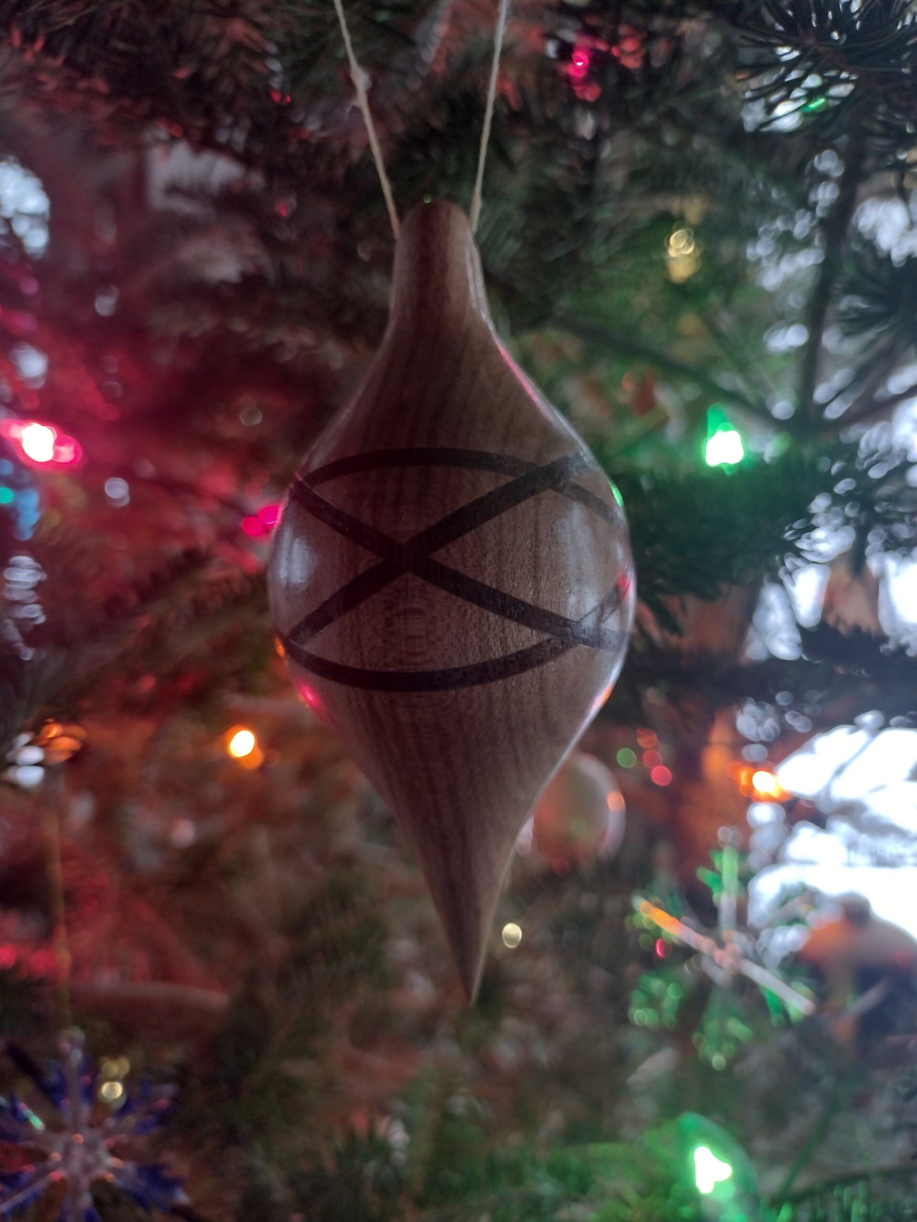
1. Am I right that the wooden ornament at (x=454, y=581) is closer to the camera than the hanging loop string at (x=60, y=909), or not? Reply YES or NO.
YES
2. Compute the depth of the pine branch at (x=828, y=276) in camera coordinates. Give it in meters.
0.284 meters
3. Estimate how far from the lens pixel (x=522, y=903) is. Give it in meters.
0.373 meters
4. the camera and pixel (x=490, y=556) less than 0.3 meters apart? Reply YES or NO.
YES
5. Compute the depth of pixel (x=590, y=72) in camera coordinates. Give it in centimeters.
22.1 centimeters
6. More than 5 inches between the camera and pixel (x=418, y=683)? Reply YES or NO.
YES
